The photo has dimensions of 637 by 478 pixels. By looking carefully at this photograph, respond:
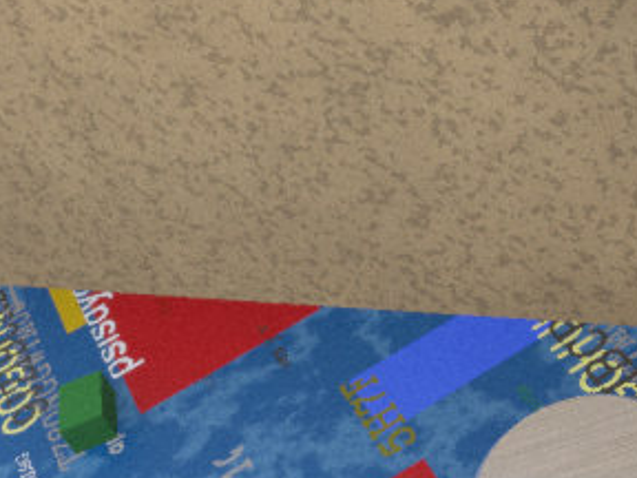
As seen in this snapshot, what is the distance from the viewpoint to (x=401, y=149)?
618mm

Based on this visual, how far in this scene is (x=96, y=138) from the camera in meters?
0.703

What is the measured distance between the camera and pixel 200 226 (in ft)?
2.356

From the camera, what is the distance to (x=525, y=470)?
1.816ft

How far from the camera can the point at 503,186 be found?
1.994 ft

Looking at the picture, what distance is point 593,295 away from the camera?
0.631 m
